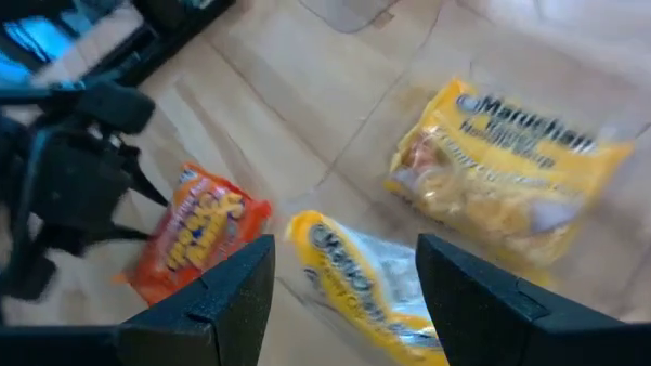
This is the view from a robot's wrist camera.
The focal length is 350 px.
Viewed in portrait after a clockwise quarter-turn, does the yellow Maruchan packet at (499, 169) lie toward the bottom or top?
Bottom.
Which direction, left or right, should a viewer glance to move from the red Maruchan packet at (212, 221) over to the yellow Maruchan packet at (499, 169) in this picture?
Right.
